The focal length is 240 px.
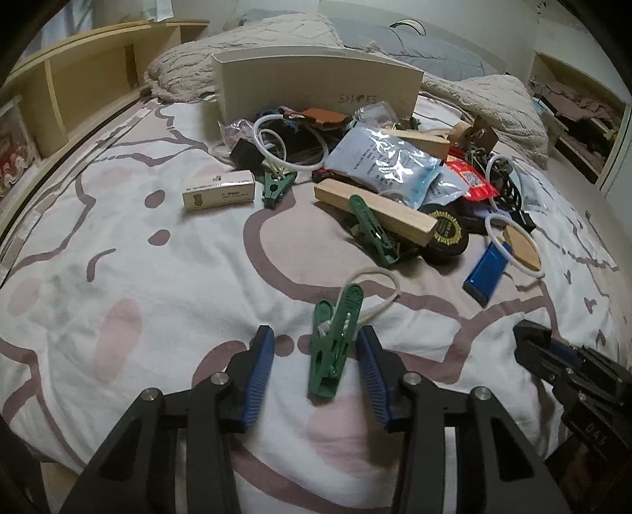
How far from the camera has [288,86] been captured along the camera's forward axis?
23.0 centimetres

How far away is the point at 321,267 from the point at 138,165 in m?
0.24

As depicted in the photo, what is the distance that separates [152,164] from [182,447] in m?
0.27

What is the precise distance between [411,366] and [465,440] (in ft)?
0.17

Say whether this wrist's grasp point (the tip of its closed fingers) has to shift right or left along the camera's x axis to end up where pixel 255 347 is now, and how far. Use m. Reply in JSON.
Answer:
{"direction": "left", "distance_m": 0.024}

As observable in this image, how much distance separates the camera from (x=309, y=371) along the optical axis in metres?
0.10

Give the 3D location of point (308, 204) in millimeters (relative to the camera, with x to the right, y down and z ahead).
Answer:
(-4, -53, 189)

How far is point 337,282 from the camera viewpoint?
141 mm

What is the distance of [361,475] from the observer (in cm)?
7.3

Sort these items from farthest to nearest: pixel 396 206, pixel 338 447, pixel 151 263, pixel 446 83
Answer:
pixel 446 83, pixel 396 206, pixel 151 263, pixel 338 447

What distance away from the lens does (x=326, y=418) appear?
0.09 m

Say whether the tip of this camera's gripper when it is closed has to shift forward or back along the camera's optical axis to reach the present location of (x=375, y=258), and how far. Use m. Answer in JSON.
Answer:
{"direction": "forward", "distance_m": 0.027}

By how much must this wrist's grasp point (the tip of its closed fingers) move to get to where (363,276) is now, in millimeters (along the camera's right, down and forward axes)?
(31, -31, 16)

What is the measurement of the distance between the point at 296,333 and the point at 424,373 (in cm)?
6.7

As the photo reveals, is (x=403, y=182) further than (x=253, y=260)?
Yes

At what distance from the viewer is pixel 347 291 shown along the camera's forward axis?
11.0 cm

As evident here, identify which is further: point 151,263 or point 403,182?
point 403,182

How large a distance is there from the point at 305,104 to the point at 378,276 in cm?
24.8

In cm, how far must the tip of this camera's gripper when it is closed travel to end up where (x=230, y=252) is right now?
7.2

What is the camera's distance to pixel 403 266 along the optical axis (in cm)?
15.6

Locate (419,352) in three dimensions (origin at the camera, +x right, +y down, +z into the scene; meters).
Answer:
(0.054, 0.042, 0.111)

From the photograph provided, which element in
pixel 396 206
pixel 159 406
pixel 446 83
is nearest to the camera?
pixel 159 406

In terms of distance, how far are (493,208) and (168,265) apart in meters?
0.30

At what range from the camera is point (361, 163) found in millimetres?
201

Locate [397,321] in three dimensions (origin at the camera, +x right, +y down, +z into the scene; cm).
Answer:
(4.6, 2.7, 12.4)

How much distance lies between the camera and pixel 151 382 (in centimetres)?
8.3

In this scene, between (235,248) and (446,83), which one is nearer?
(235,248)
